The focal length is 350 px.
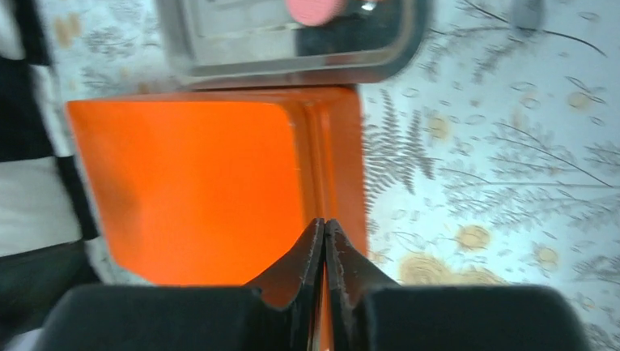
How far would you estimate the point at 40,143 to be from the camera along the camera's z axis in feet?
1.74

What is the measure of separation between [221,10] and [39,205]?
0.43 m

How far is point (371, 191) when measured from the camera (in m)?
0.28

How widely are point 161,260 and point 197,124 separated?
6.82 inches

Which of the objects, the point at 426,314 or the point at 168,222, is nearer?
the point at 426,314

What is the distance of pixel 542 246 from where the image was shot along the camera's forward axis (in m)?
0.21

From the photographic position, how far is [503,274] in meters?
0.23

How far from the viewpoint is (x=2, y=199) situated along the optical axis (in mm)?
492

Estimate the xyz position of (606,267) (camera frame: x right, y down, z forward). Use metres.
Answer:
(0.177, 0.055, 0.198)

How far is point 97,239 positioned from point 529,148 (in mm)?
658

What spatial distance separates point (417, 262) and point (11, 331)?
32.9 cm

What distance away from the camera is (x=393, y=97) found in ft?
0.79

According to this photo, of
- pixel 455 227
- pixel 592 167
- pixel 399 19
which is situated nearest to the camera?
pixel 592 167

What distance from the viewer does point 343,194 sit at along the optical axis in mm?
249

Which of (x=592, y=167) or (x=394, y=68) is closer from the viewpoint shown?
(x=592, y=167)

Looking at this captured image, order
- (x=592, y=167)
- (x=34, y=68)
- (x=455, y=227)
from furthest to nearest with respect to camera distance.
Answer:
(x=34, y=68), (x=455, y=227), (x=592, y=167)

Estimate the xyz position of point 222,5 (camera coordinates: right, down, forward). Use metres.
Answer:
(-0.074, -0.145, 0.304)

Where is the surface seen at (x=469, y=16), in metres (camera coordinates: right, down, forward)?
(0.094, -0.093, 0.201)

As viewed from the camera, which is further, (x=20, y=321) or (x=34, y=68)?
(x=34, y=68)

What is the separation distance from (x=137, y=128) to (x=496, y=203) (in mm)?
292

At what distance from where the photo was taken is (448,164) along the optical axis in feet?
0.77

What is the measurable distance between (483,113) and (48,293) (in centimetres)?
36.9

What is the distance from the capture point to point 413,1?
0.21m
